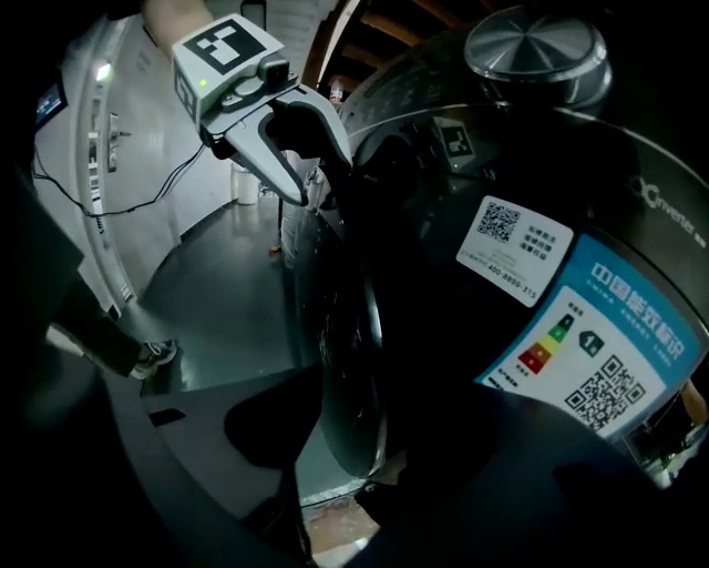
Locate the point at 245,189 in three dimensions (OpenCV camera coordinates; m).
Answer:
(-2.518, -2.141, 3.045)

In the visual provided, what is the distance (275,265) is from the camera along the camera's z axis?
1.341m

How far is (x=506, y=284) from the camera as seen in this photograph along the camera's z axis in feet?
0.182

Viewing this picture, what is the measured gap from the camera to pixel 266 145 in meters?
0.104

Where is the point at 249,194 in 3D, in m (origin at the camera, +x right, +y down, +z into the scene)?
(-2.470, -2.059, 3.180)

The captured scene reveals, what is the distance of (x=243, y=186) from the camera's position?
298.8cm

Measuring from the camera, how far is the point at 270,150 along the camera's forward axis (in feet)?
0.350

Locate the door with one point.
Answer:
(355, 367)

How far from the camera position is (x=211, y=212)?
200.4 centimetres

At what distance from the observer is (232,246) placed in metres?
1.489

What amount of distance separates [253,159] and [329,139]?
3.17 inches

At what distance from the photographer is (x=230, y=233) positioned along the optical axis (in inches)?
68.59
